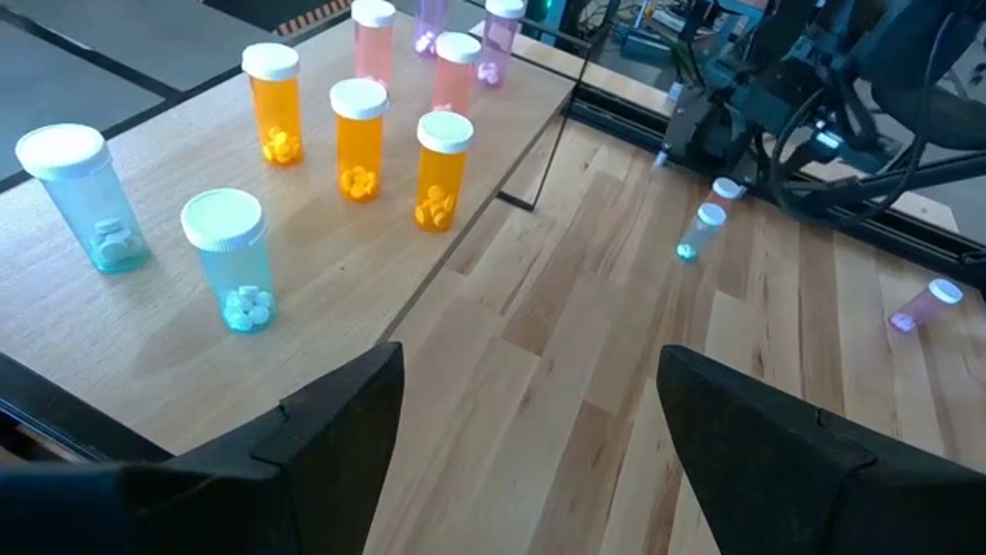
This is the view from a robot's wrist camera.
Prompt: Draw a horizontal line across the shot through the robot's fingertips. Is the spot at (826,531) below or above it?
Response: The spot at (826,531) appears below the robot's fingertips in the shot.

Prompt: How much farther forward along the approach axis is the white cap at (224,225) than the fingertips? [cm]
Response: 7.5 cm more.

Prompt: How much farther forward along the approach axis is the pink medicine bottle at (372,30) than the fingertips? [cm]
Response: 25.1 cm more.

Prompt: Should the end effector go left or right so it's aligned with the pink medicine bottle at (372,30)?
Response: Left for the pink medicine bottle at (372,30).

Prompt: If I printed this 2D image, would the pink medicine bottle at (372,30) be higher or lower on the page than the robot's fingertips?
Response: The pink medicine bottle at (372,30) is higher in the 2D image.

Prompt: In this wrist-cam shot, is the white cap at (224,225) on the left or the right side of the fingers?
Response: The answer is left.

